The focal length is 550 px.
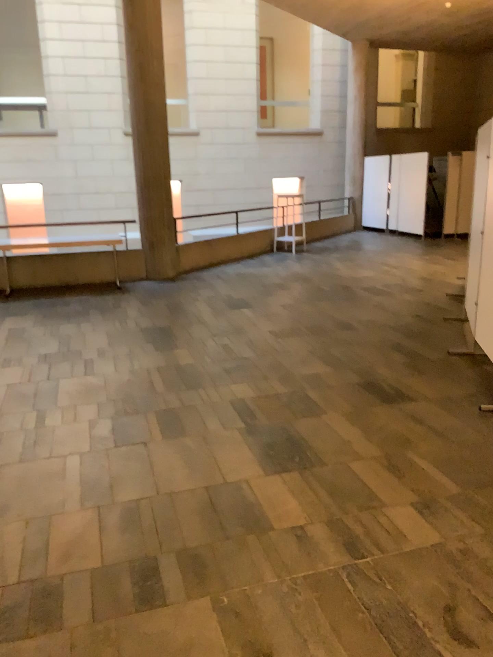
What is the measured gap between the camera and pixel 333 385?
160 inches

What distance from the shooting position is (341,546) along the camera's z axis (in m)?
2.32

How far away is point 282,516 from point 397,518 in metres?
0.52

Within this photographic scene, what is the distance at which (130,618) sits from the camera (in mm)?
1976

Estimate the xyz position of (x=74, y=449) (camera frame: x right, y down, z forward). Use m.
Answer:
(-1.00, 0.75, 3.22)

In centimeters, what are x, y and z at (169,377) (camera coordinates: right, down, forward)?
(-59, 44, 429)

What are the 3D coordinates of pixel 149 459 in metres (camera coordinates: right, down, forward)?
(-0.54, 0.78, 3.09)

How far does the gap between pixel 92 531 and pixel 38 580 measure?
33cm

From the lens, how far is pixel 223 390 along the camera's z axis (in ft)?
13.2

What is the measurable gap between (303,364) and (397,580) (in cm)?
246

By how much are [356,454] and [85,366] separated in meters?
2.48

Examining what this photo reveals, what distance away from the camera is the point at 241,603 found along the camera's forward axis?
6.64ft

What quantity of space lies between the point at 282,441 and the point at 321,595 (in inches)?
49.1

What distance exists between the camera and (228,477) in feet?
9.50

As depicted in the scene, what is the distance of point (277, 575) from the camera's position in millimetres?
2164

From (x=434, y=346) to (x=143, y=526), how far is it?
324cm

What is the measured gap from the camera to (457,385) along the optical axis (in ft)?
13.2

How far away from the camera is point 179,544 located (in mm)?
2367
